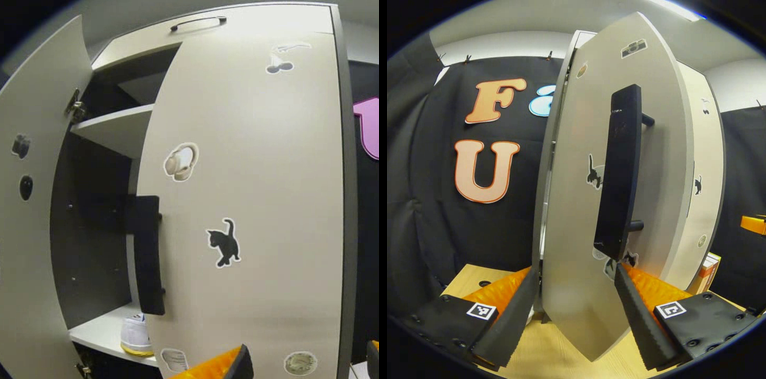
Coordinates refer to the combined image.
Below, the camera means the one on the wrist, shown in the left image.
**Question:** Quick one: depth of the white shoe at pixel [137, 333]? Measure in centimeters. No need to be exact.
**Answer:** Approx. 34 cm.

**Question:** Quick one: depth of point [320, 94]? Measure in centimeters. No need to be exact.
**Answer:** Approx. 29 cm.

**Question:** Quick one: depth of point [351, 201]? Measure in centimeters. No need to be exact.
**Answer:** Approx. 25 cm.

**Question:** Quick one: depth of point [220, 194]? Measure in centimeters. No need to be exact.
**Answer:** Approx. 30 cm.

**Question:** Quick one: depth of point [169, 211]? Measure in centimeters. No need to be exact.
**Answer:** Approx. 32 cm.

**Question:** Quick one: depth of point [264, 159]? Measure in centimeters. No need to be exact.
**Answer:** Approx. 29 cm.

